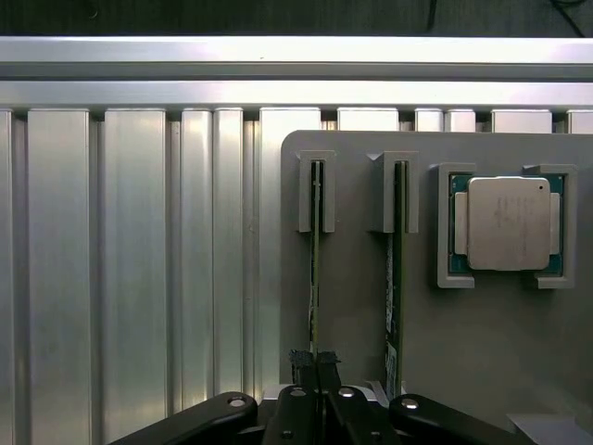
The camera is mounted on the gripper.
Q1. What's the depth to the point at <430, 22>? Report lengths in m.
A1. approx. 1.031 m

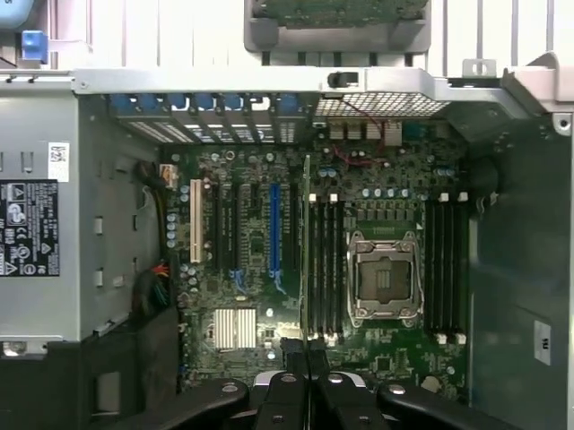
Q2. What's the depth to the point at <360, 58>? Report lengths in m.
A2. approx. 0.394 m

